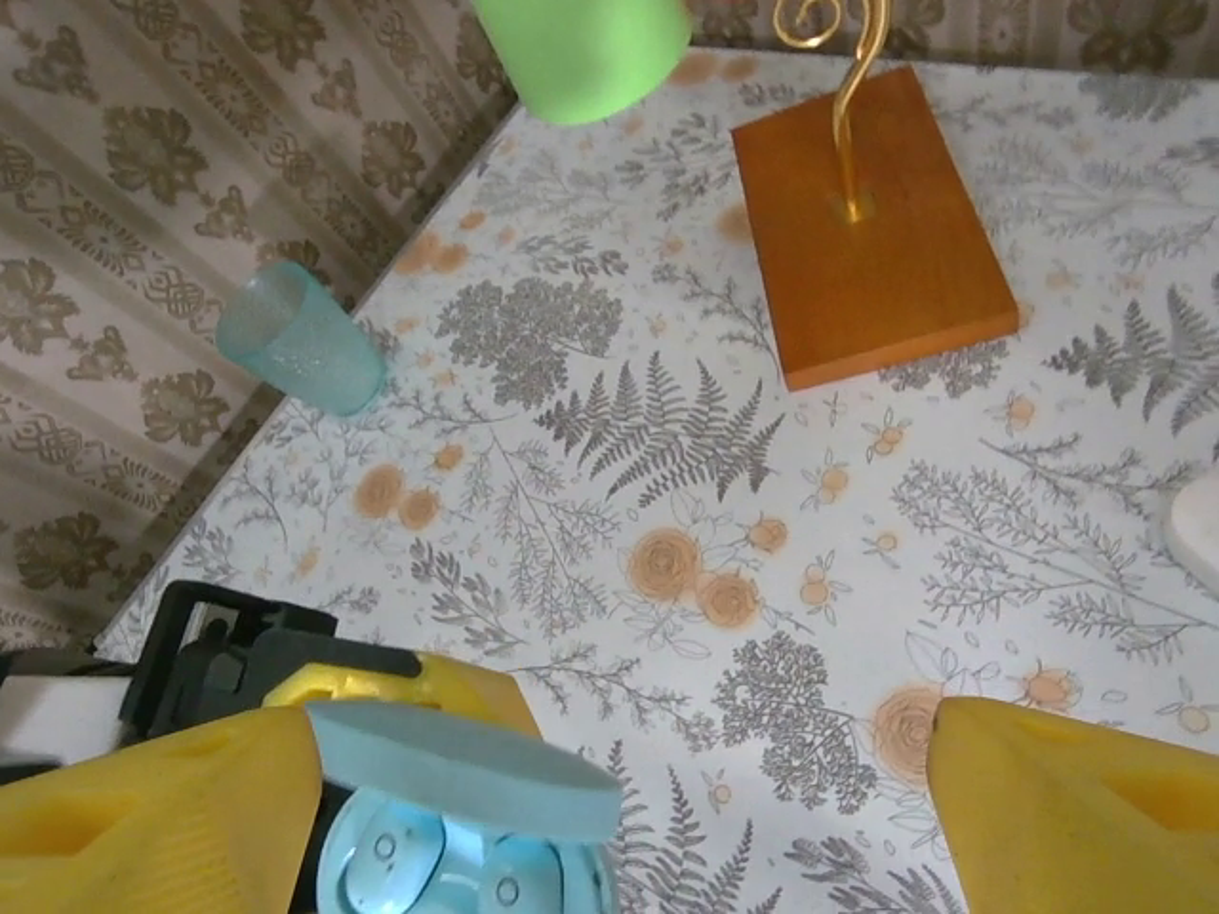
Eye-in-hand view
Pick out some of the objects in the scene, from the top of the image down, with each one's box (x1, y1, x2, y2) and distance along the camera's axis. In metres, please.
1. green cup: [474, 0, 691, 124], 0.303 m
2. wooden stand: [733, 67, 1019, 390], 0.401 m
3. teal plastic cup: [215, 261, 387, 415], 0.508 m
4. white object: [0, 676, 130, 765], 0.156 m

